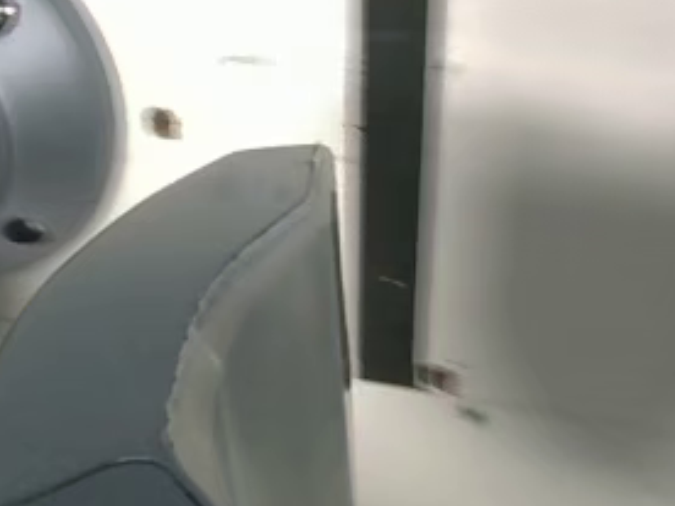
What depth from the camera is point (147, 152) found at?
259 mm

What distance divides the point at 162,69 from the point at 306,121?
0.04 m

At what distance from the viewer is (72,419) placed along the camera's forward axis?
0.260 feet

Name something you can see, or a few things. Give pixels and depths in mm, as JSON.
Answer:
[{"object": "black strip", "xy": [394, 99], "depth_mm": 234}]

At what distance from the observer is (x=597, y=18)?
21.3 centimetres

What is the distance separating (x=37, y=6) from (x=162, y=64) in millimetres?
34

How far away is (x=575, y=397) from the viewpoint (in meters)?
0.26

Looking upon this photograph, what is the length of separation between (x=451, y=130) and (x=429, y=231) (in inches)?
1.12

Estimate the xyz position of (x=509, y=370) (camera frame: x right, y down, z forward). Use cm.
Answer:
(4.7, 3.2, 26.3)

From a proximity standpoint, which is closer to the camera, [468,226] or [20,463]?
[20,463]

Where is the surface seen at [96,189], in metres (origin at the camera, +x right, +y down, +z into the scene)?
(-0.066, -0.017, 0.259)

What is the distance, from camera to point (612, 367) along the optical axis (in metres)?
0.25

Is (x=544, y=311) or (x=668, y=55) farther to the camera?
(x=544, y=311)

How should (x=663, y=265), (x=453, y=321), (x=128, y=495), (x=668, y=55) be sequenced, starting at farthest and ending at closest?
(x=453, y=321) > (x=663, y=265) > (x=668, y=55) > (x=128, y=495)

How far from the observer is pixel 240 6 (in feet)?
0.76

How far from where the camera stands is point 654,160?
0.23 m

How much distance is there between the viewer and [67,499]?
7.2 centimetres

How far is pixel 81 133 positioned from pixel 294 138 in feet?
0.18
